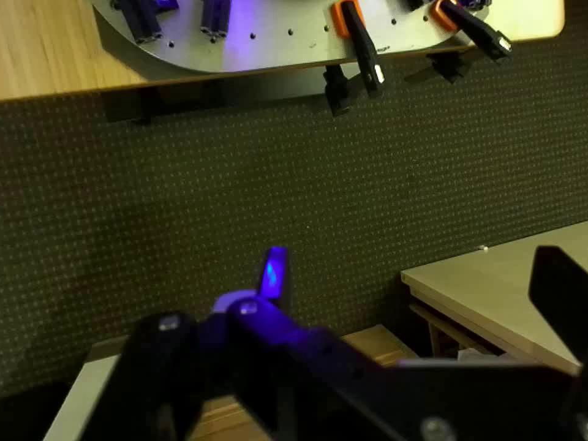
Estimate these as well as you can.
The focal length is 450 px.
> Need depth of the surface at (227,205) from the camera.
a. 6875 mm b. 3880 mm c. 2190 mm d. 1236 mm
d. 1236 mm
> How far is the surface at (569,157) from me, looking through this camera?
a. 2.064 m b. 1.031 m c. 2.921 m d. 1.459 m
d. 1.459 m
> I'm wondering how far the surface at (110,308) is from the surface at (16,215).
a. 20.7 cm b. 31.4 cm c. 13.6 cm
b. 31.4 cm
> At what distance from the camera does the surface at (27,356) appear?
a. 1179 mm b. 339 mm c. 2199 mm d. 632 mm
a. 1179 mm
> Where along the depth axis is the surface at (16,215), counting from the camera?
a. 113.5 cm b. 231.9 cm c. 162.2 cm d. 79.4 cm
a. 113.5 cm
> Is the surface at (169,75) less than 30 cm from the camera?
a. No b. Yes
a. No
